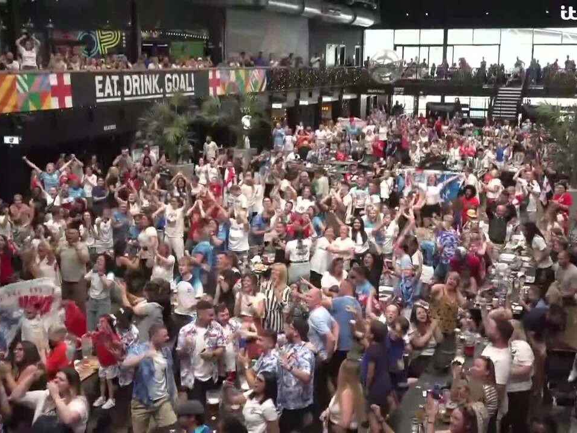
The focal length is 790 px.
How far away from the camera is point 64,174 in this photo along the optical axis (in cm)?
1601

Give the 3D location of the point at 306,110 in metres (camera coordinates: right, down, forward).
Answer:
(0.88, -5.11, 38.30)

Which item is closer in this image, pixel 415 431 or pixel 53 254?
pixel 415 431

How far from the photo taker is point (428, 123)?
109 ft

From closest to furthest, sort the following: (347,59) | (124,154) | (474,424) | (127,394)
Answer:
(474,424), (127,394), (124,154), (347,59)

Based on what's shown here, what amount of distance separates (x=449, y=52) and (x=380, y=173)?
103ft

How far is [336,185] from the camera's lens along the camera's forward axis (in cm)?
1617

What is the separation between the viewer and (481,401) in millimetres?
6725

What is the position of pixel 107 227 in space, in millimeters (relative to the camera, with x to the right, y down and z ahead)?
(-2807, 163, 12206)

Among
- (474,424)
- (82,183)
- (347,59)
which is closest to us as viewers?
(474,424)

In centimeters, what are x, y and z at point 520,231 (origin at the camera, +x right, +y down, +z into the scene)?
(369, 24, 1279)

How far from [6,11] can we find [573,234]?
59.6 feet

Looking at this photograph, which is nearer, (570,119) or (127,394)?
(127,394)

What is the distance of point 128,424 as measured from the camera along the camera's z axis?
835 cm

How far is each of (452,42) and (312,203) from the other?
125 feet

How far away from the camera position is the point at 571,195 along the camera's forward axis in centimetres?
1778

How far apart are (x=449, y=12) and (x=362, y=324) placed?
42.0m

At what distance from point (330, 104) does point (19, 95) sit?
25948 mm

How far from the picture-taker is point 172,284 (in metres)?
10.6

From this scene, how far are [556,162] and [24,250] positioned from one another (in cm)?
1294

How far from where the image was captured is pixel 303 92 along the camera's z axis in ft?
115

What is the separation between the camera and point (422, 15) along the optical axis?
48.2m
